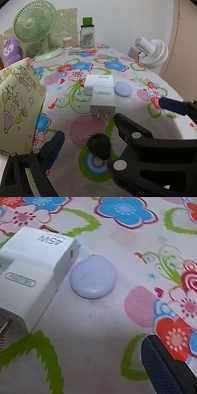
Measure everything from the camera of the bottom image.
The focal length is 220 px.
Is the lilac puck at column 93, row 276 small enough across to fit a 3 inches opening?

yep

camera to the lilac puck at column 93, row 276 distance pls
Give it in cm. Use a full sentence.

The lilac puck at column 93, row 276 appears at a camera distance of 18.2 centimetres.

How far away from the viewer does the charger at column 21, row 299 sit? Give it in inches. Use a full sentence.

Seen from the camera, the charger at column 21, row 299 lies at a depth of 6.0 inches.

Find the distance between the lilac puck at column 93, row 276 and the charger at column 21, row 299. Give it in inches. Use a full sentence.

A straight line from the lilac puck at column 93, row 276 to the charger at column 21, row 299 would be 2.5 inches long.

